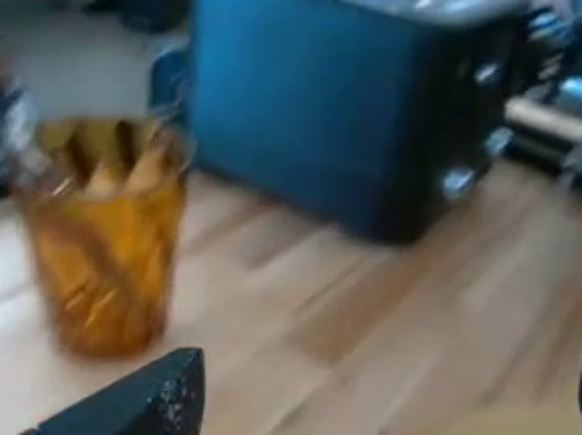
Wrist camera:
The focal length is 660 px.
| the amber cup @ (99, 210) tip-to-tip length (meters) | 0.130 |
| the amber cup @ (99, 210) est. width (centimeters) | 7.1 |
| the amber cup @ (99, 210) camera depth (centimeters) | 30.0 |
